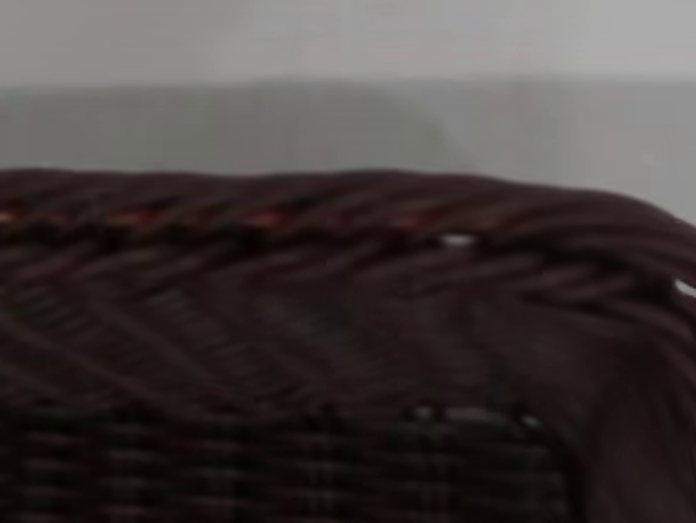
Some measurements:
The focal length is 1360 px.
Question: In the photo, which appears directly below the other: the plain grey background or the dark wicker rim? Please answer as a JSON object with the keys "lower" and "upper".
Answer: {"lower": "dark wicker rim", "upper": "plain grey background"}

Question: the depth at the spot at pixel (318, 470)? Use a full sentence.
Answer: The camera sees the spot at pixel (318, 470) at a depth of 27.6 cm.

Question: Guess how far the spot at pixel (190, 521) is from the lens. Use a full sentence.
Answer: The spot at pixel (190, 521) is at a depth of 27.6 cm.

Question: Where along the depth axis is the basket at pixel (242, 445), counting from the camera? Use a full sentence.
Answer: Seen from the camera, the basket at pixel (242, 445) lies at a depth of 27.8 cm.

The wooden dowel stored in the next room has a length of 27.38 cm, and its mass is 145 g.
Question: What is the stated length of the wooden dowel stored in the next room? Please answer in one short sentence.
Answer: The wooden dowel has a stated length of 27.38 cm.

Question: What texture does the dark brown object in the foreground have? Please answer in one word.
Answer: Woven

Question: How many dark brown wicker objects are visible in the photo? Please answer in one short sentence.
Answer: There is one dark brown wicker object visible.

